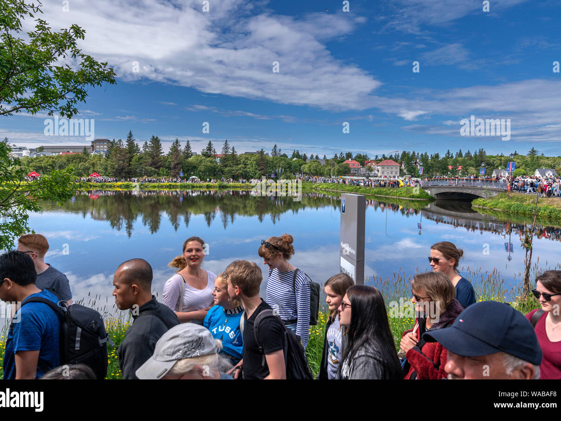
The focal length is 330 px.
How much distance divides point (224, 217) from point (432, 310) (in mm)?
32173

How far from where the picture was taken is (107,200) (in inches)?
1981

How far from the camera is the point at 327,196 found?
6336 cm

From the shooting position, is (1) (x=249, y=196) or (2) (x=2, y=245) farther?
(1) (x=249, y=196)

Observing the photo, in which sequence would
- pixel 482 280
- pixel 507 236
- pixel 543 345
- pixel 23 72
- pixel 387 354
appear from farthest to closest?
pixel 507 236 > pixel 482 280 > pixel 23 72 > pixel 543 345 > pixel 387 354

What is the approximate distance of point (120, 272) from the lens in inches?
94.2

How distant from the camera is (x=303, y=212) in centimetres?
3963

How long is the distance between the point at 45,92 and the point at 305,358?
653 centimetres

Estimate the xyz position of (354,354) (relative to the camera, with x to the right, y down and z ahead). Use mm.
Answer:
(452, 880, 2043)

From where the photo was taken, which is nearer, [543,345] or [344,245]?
[543,345]

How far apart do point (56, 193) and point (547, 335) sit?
748 centimetres

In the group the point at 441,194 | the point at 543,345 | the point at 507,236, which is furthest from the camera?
the point at 441,194

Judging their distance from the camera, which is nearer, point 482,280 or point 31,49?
point 31,49

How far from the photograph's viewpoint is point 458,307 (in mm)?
2422

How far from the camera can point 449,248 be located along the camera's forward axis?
352 centimetres

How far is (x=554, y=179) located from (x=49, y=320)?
55294mm

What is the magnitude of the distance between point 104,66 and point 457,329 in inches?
295

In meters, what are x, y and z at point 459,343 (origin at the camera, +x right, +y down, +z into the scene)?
(0.78, 0.58, 1.46)

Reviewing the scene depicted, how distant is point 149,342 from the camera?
212cm

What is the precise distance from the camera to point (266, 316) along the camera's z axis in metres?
2.30

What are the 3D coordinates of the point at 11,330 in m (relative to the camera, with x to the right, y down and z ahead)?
(-1.85, 0.82, 2.27)

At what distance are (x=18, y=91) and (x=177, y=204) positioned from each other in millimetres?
39493

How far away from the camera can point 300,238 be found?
2377cm
